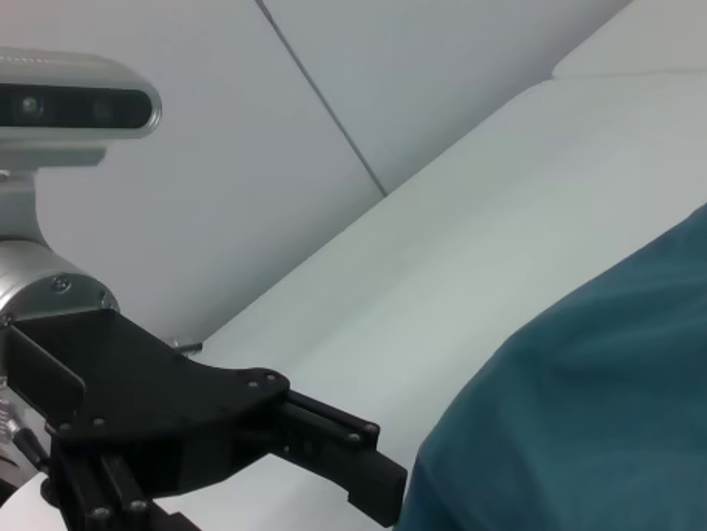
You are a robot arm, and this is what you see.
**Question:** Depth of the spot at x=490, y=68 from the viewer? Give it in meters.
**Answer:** roughly 0.849 meters

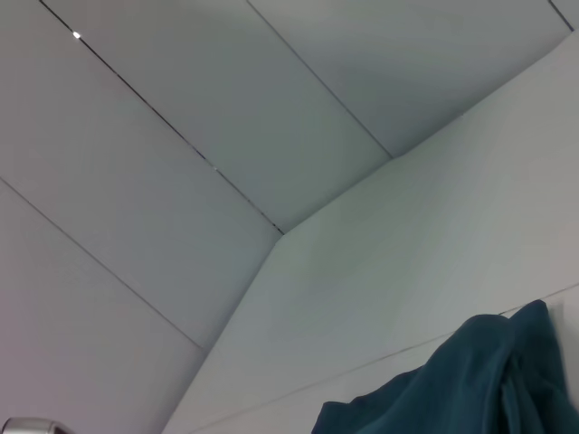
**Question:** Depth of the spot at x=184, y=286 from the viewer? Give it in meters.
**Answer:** roughly 1.152 meters

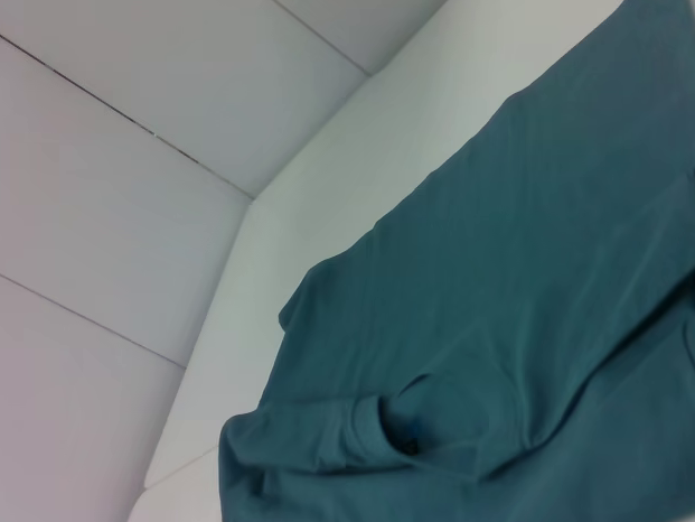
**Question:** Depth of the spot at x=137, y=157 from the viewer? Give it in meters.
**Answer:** roughly 1.219 meters

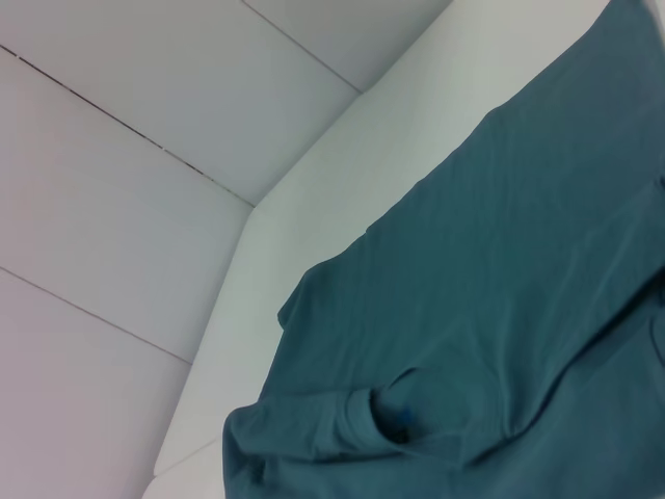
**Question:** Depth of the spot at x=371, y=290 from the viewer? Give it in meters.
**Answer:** roughly 0.640 meters

